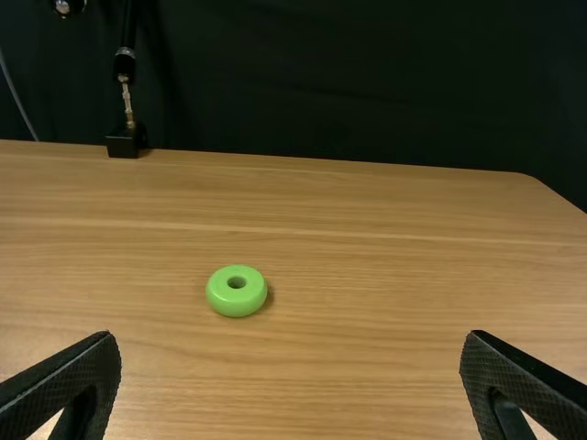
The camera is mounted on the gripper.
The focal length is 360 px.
Point x=65, y=87 appears at a camera distance of 64 centimetres.
The distance between the lens and point x=35, y=133 is 68 centimetres.
The Euclidean distance from point x=326, y=180 to point x=431, y=423 measures 37 centimetres.
Point x=326, y=180 lies at roughly 55 centimetres from the camera.
